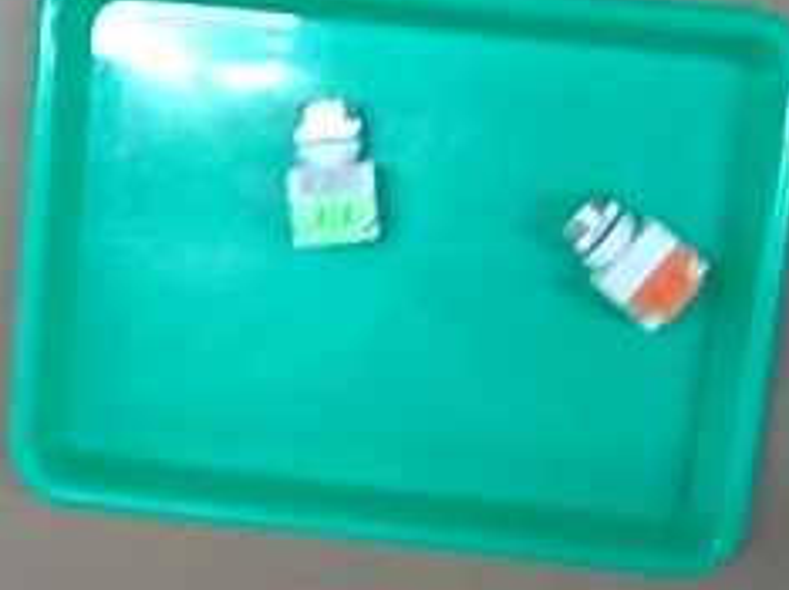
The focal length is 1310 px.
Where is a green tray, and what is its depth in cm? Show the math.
Pixel: (429, 389)
Opposite edges: (27, 226), (776, 297)
Apparent span = sqrt((776 - 27)^2 + (297 - 226)^2) = 752 px
True span ≈ 33.6 cm
Depth = focal length * true span / apparent span = 1310 * 33.6 / 752 = 58.5 cm
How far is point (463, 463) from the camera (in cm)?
61.8
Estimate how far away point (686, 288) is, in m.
0.571
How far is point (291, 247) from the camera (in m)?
0.607
